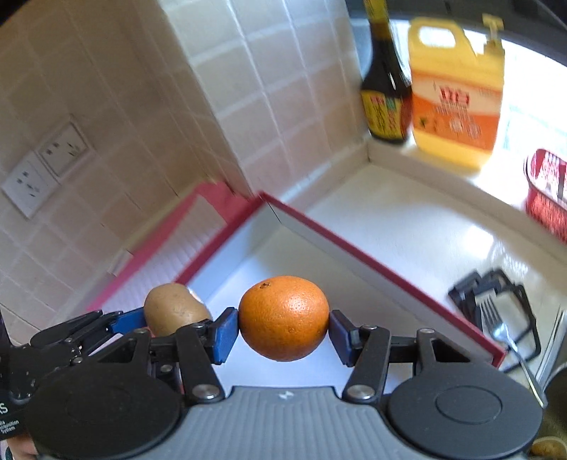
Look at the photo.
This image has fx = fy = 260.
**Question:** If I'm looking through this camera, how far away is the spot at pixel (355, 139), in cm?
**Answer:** The depth of the spot at pixel (355, 139) is 43.1 centimetres.

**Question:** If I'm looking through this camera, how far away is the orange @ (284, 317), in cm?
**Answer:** The depth of the orange @ (284, 317) is 12.1 centimetres.

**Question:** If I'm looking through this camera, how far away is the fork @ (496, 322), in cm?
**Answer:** The depth of the fork @ (496, 322) is 22.6 centimetres.

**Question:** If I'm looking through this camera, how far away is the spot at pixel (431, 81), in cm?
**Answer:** The depth of the spot at pixel (431, 81) is 26.5 centimetres.

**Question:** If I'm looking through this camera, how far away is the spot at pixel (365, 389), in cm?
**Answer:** The depth of the spot at pixel (365, 389) is 5.7 centimetres.

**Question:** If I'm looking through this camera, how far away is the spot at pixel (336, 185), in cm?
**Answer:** The depth of the spot at pixel (336, 185) is 44.3 centimetres.

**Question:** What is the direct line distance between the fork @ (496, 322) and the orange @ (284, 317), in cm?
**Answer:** In the real scene, the fork @ (496, 322) and the orange @ (284, 317) are separated by 27.1 centimetres, point to point.

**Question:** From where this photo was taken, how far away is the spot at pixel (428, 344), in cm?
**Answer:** In this image, the depth of the spot at pixel (428, 344) is roughly 7.5 centimetres.

